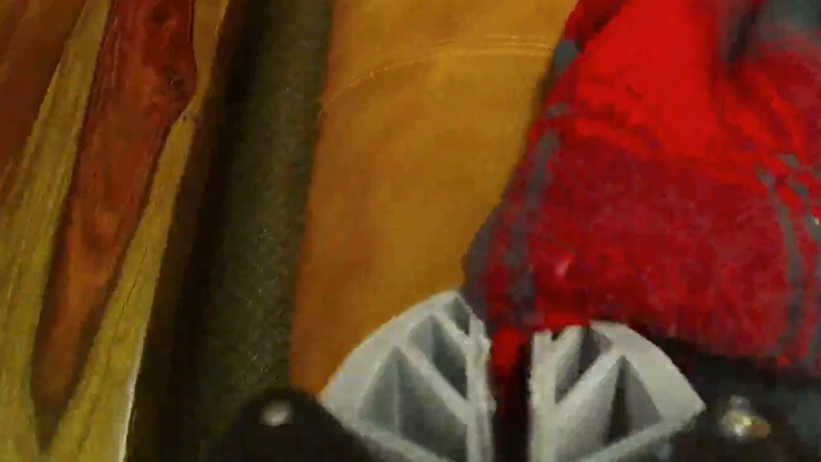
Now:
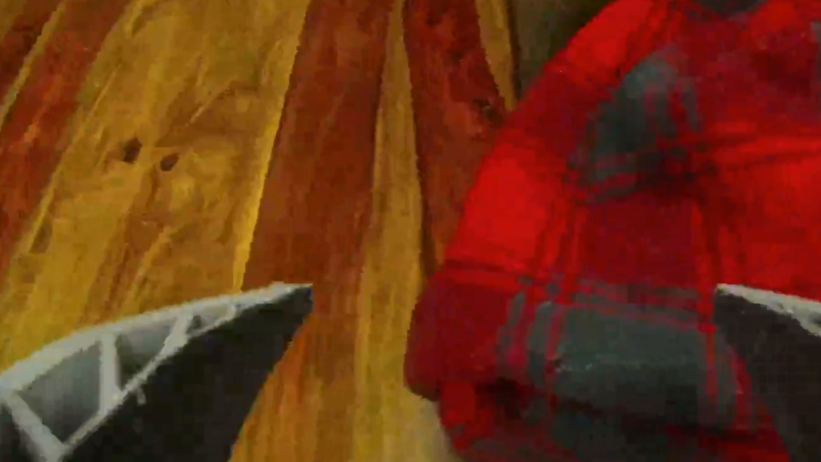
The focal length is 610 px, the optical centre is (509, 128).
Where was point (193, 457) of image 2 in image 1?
on the gripper
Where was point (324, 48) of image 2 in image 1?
out of view
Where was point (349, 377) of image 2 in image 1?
out of view
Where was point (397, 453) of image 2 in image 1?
out of view
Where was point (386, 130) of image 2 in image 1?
[58, 90]
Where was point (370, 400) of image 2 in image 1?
out of view
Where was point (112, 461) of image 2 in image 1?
on the gripper
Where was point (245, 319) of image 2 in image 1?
on the gripper
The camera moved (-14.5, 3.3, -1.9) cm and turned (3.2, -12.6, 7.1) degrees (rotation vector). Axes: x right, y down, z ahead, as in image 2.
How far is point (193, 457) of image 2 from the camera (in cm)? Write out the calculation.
Same point in image 1: it moves with the camera, so can't triangulate
Estimated depth ≈ 7.9 cm
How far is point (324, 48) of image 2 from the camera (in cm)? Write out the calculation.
Same point in image 1: out of view, so can't triangulate
Estimated depth ≈ 60.6 cm
